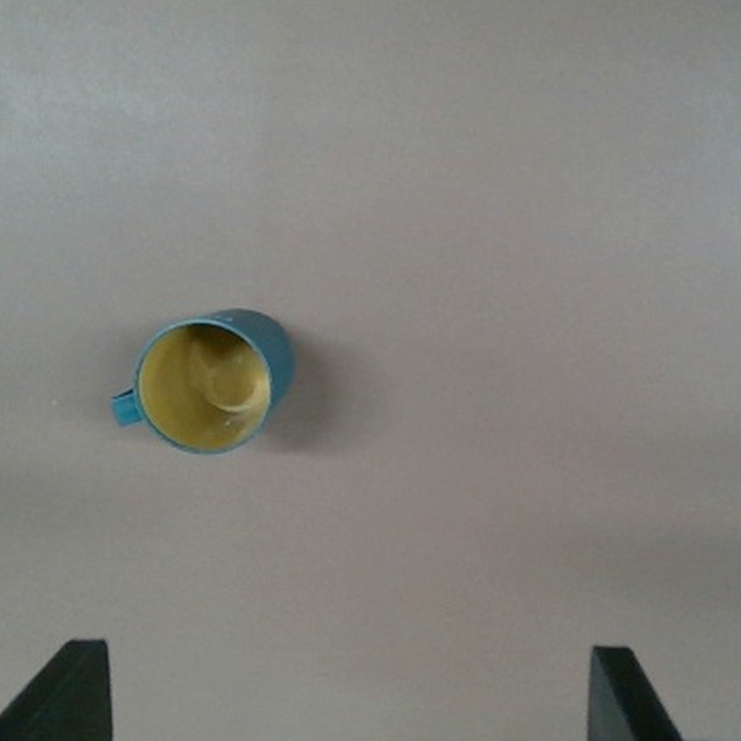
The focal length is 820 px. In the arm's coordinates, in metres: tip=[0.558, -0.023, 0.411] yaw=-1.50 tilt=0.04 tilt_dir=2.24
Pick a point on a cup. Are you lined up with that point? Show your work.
Cup: at (216, 372)
Where the gripper would land: (410, 369)
Error right in the image ≈ -0.136 m
Error up in the image ≈ -0.001 m
Image right, in the arm's axes = (cos(yaw), sin(yaw)) = (cos(-1.50), sin(-1.50)) = (0.071, -0.997)
Image up, in the arm's axes = (-sin(yaw), cos(yaw)) = (0.997, 0.071)
Move = error right × image right + error up × image up = -0.136 × (0.071, -0.997) + (-0.001) × (0.997, 0.071) = (-0.011, 0.136) m
New position = tip + move = (0.558, -0.023) + (-0.011, 0.136) = (0.547, 0.113) m
Distance to move = √((-0.011)² + 0.136²) = 0.136 m
Lined up (within 0.02 m)? 0.136 ≥ 0.02, so no
